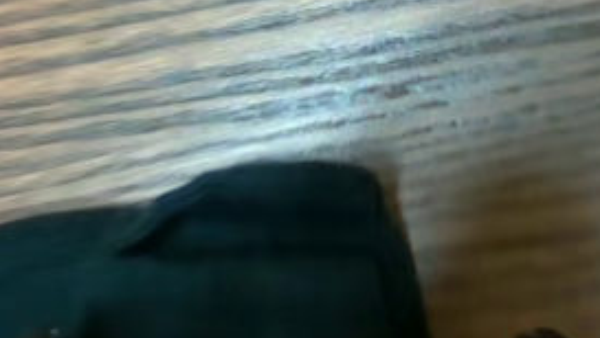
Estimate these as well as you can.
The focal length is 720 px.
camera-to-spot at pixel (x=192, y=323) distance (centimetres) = 11.9
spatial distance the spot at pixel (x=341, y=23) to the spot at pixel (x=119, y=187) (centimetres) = 4.7
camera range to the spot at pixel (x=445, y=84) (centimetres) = 11.5
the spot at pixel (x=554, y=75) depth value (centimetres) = 11.3
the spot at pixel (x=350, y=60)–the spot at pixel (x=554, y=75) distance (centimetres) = 3.3
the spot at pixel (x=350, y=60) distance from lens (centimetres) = 11.8
